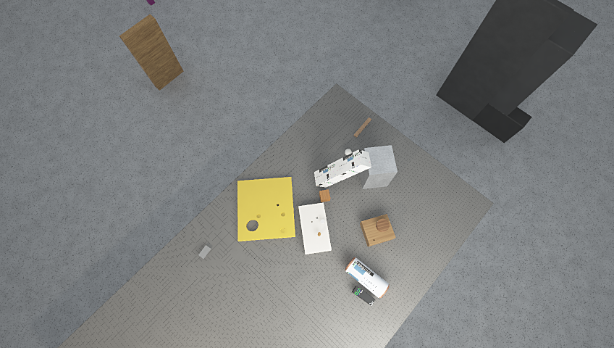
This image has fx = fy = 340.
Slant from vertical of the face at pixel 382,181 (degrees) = 0
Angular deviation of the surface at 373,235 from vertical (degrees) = 89
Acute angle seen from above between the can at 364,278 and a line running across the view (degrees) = 39
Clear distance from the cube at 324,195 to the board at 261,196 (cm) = 9
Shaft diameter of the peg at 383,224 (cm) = 4
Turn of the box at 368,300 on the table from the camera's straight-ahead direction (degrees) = 55
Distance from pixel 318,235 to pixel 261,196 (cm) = 24
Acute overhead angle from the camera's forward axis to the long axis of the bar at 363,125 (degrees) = 39
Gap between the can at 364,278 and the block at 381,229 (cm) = 6
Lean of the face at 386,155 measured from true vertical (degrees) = 90
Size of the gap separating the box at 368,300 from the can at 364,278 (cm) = 1
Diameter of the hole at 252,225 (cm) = 4
